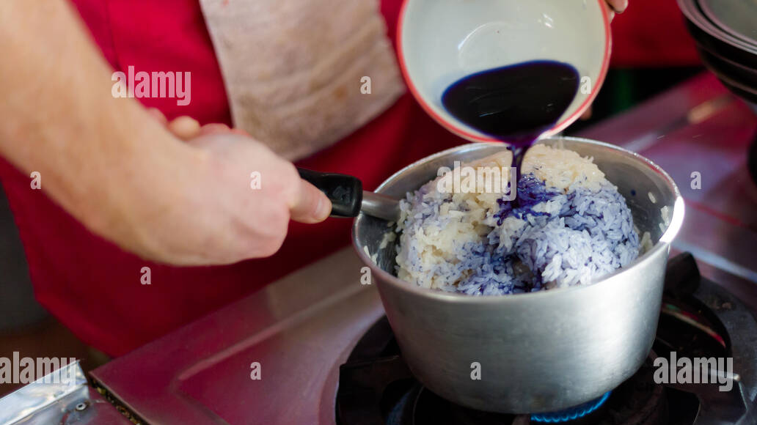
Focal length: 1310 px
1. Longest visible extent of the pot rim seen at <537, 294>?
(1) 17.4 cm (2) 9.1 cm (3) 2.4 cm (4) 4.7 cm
1
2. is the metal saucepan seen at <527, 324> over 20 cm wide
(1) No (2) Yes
1
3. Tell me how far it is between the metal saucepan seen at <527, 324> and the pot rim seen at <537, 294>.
1.9 cm
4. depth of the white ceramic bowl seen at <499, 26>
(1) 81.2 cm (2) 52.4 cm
1
